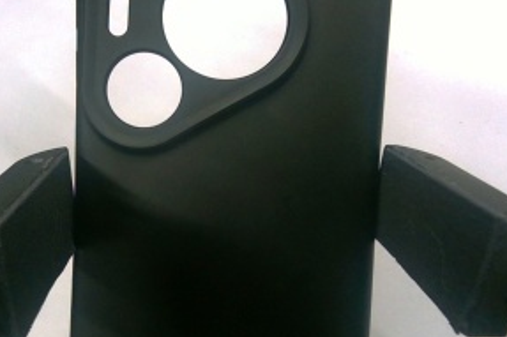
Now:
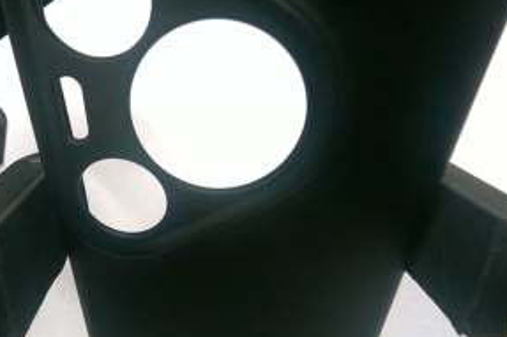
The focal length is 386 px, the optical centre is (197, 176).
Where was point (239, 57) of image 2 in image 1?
[216, 28]
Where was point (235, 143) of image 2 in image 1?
hidden
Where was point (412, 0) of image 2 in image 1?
out of view
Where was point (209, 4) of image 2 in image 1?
out of view
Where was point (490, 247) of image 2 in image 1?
on the gripper
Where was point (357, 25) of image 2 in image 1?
out of view
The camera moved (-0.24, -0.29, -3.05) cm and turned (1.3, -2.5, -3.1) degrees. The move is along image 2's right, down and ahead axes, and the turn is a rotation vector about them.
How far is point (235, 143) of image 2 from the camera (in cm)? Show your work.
In image 1: hidden, so can't triangulate
Depth by eye ≈ 25.6 cm
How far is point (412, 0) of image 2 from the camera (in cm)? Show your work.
In image 1: out of view, so can't triangulate
Depth by eye ≈ 5.5 cm
